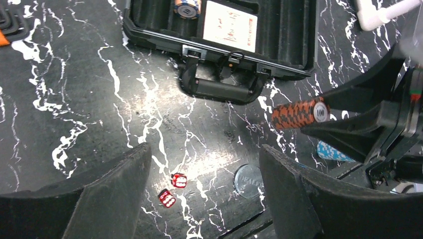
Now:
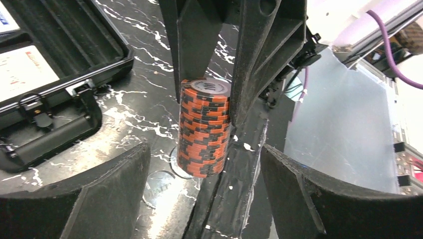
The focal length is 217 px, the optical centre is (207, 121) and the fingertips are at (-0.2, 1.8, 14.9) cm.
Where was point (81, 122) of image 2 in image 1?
[244, 92]
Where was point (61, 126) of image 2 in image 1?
[229, 84]
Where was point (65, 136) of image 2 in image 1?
[228, 93]
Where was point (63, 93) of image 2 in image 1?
[252, 64]
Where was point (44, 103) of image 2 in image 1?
[239, 63]
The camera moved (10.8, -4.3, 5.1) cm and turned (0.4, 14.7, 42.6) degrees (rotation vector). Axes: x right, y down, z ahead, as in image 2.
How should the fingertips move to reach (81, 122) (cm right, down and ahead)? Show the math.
Same point in image 1: (244, 92)
Lens distortion: small
Without the rotation = (244, 92) rotated by (-0.4, -14.7, -42.6) degrees = (164, 96)
Disparity in x = 164 - 81 = 83 px
Pixels from centre = 164 - 207 = -43 px
Depth = (focal length * move right - pixels from centre * move ahead) / disparity = (217 * 10.8 - (-43) * 5.1) / 83 = (2343.6 - (-219.3)) / 83 = 2562.9 / 83 = 30.9 cm
Right of the camera ≈ -18.2 cm
Down from the camera ≈ 0.2 cm
Offset = (right, down, depth) - fingertips = (-18.2, 0.2, 30.9) - (-0.2, 1.8, 14.9) = (-18.0, -1.6, 16.0) cm
Between the fingers? no
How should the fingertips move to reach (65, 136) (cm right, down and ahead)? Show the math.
Same point in image 1: (228, 93)
Lens distortion: small
Without the rotation = (228, 93) rotated by (-0.4, -14.7, -42.6) degrees = (152, 107)
Disparity in x = 152 - 65 = 87 px
Pixels from centre = 152 - 207 = -55 px
Depth = (focal length * move right - pixels from centre * move ahead) / disparity = (217 * 10.8 - (-55) * 5.1) / 87 = (2343.6 - (-280.5)) / 87 = 2624.1 / 87 = 30.2 cm
Right of the camera ≈ -20.1 cm
Down from the camera ≈ 2.0 cm
Offset = (right, down, depth) - fingertips = (-20.1, 2.0, 30.2) - (-0.2, 1.8, 14.9) = (-19.9, 0.2, 15.3) cm
Between the fingers? no
